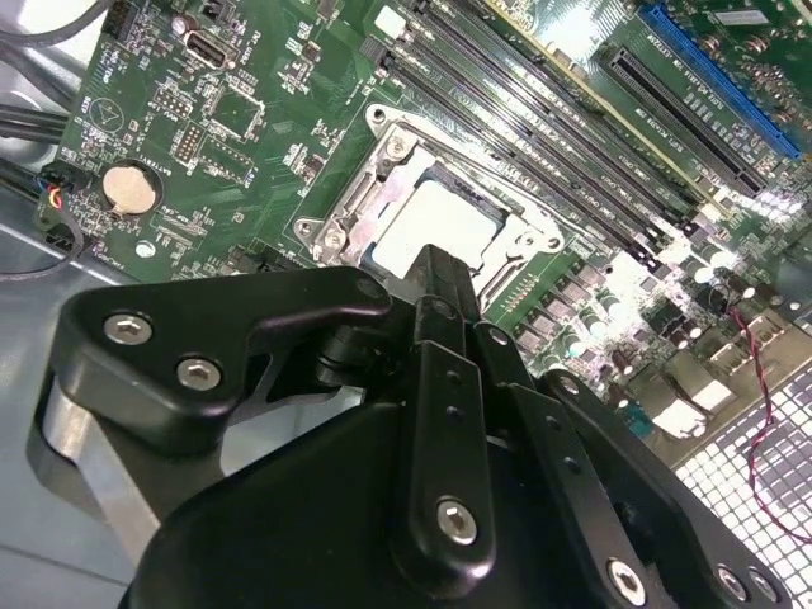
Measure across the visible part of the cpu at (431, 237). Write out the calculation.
Physical size ~ 4.2 cm
Opposite edges: (397, 215), (475, 266)
Size in the image = sqrt((475 - 397)**2 + (266 - 215)**2) = 93 px
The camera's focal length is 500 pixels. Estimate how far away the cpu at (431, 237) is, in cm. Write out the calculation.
Distance = focal length * physical size / size in the image = 500 * 4.2 / 93 = 22.6 cm
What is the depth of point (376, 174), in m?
0.202
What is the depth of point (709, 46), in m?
0.169
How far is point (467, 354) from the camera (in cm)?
12.0
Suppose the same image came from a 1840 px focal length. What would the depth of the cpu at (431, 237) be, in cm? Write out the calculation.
Distance = focal length * physical size / size in the image = 1840 * 4.2 / 93 = 83.1 cm
